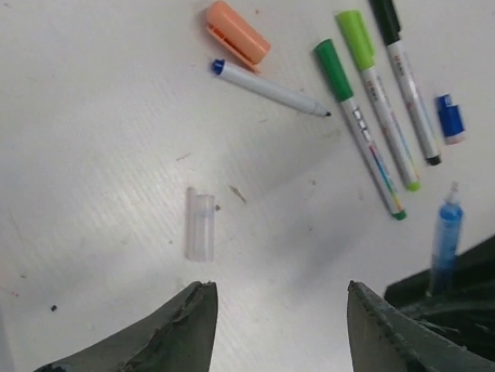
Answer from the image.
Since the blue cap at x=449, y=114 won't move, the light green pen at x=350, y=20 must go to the right in the image to meet it.
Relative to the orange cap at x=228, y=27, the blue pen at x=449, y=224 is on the right in the image.
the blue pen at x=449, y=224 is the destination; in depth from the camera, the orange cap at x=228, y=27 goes closer
